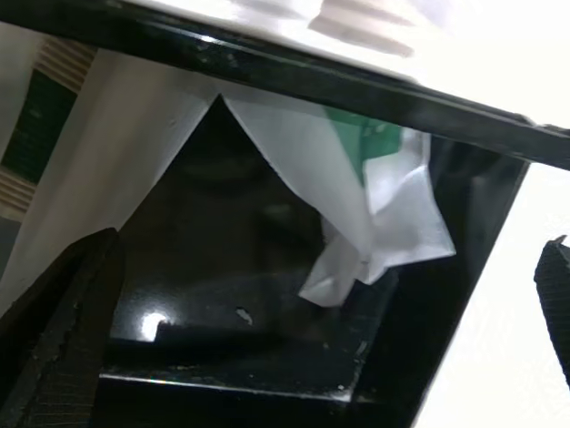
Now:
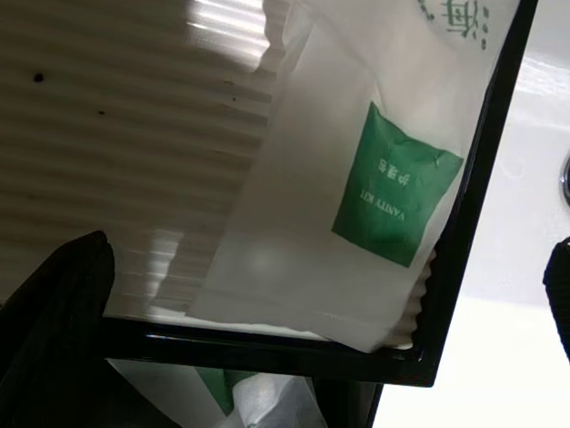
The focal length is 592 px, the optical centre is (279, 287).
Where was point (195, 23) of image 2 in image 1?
out of view
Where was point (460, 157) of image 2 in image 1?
out of view
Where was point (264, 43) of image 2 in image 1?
out of view
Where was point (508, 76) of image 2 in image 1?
out of view
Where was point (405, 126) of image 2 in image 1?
out of view
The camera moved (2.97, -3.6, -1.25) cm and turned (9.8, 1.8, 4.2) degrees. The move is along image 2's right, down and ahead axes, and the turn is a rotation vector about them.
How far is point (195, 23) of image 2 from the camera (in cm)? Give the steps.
In image 1: out of view, so can't triangulate
Depth ≈ 13.4 cm
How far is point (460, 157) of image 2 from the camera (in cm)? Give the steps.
In image 1: out of view, so can't triangulate
Depth ≈ 15.7 cm
